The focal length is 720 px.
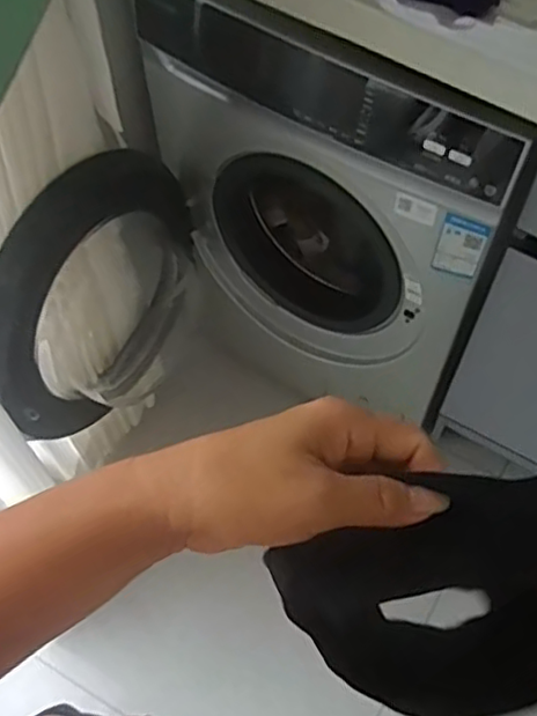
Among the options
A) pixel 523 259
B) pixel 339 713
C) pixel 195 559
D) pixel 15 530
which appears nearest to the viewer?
pixel 15 530

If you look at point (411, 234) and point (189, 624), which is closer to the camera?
point (411, 234)

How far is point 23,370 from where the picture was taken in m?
1.08

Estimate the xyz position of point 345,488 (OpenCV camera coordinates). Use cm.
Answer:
(3.2, 5.4, 28.8)

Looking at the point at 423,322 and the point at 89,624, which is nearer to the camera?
the point at 423,322

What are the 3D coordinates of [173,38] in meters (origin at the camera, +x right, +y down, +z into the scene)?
(-0.133, -0.455, 1.109)

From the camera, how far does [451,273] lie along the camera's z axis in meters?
1.07

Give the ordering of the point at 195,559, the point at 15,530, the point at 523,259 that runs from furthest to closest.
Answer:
the point at 195,559, the point at 523,259, the point at 15,530

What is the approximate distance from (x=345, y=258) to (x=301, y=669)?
2.734 ft

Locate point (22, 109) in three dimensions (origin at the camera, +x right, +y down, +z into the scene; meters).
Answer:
(-0.284, -0.287, 0.910)

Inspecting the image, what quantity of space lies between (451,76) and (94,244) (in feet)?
1.75

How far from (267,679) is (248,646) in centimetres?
7.4

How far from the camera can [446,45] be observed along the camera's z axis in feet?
2.88

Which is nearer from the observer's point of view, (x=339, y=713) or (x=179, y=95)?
(x=179, y=95)

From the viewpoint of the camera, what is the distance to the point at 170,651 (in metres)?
1.38

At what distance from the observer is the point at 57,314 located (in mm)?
1044

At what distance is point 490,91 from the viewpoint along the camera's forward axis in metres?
0.86

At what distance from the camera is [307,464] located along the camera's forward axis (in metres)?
0.29

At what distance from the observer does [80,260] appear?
1.05 m

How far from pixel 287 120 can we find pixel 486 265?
34.7cm

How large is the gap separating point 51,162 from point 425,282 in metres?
0.56

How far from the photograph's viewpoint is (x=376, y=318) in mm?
1269

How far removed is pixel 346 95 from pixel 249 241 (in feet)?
1.01
